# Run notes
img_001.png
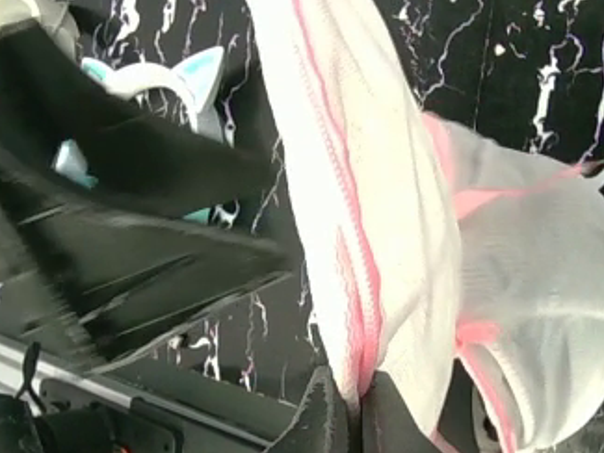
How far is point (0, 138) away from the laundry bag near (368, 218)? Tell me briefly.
Close to 16.4 cm.

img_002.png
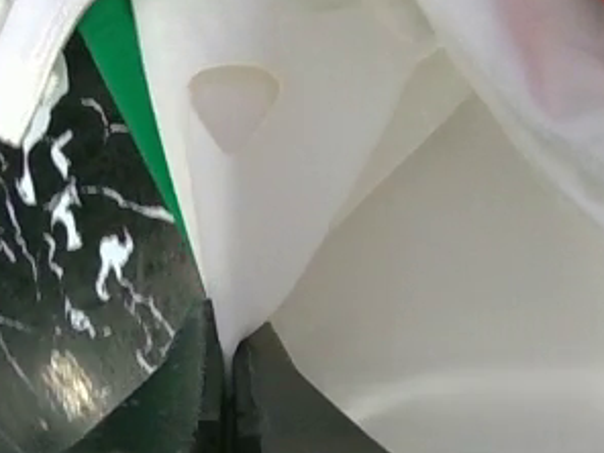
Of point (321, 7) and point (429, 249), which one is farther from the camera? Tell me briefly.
Point (429, 249).

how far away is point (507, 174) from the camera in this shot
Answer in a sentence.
It's about 19.9 cm away.

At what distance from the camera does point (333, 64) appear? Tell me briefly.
Looks like 16.2 cm.

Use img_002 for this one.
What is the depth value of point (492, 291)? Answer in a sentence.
It's 21.0 cm away.

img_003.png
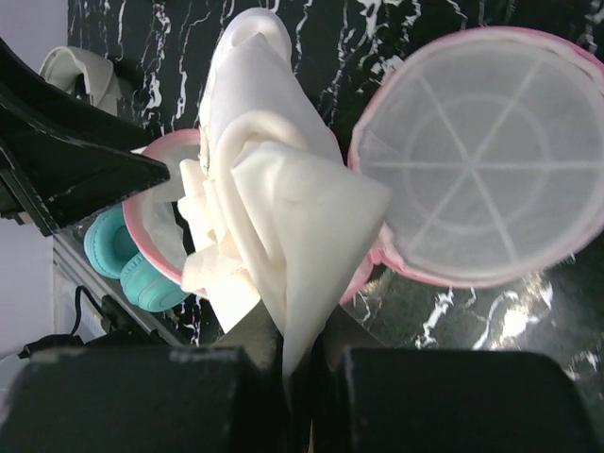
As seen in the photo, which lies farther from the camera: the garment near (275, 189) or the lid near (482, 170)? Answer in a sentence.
The lid is more distant.

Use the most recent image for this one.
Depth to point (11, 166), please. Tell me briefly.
About 20.2 cm.

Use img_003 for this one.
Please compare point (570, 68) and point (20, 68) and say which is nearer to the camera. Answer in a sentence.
Point (570, 68) is closest.

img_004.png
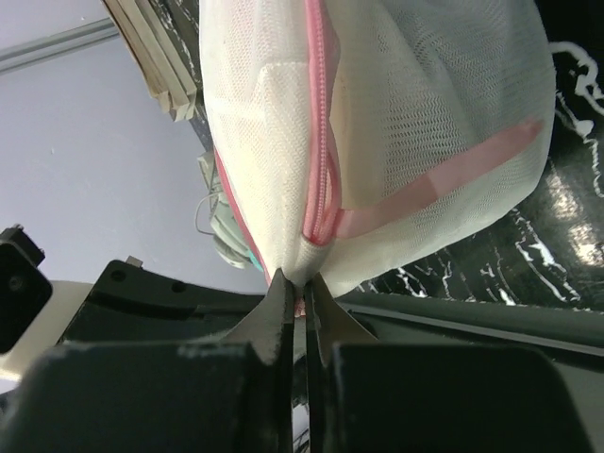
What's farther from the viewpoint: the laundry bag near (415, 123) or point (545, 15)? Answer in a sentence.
Point (545, 15) is the farther one.

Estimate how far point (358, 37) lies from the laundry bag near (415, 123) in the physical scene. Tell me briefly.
roughly 3.4 cm

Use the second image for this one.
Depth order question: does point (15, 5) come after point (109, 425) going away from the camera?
Yes.

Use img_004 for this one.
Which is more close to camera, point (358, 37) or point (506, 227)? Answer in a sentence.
I'd say point (358, 37).

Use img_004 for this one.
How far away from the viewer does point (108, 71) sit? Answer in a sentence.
I'd estimate 79.0 cm.

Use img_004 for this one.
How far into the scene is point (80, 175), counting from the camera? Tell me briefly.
76.0 cm from the camera.

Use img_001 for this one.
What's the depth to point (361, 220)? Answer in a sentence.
It's roughly 13.0 cm from the lens.

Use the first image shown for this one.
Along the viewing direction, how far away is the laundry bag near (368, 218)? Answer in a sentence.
The depth is 13.6 cm.

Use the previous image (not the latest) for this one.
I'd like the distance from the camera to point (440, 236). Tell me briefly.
25.6 cm or so.

